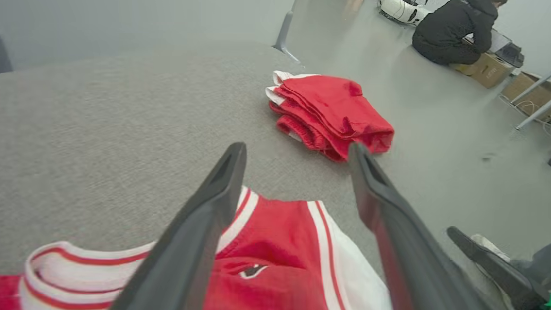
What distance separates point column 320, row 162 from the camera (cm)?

The depth is 31.0 centimetres.

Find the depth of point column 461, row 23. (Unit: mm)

1944 millimetres.

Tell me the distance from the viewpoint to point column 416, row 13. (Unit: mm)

Point column 416, row 13 sits about 2548 millimetres away.

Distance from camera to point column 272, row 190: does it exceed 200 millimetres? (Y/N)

Y

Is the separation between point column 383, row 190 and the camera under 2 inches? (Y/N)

N

